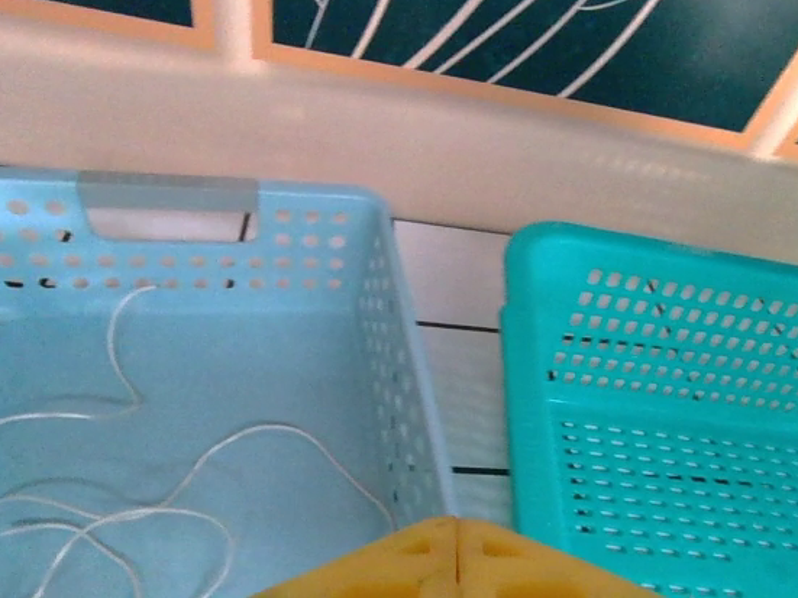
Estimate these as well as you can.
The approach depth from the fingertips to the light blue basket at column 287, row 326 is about 0.232m.
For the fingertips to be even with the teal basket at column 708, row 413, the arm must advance 0.232m.
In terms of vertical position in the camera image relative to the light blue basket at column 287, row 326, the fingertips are further down.
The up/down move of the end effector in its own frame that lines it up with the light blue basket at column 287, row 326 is 0.068m down.
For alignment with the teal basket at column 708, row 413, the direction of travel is right.
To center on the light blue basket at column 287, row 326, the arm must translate left.
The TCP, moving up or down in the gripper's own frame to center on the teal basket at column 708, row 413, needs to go 0.127m down.
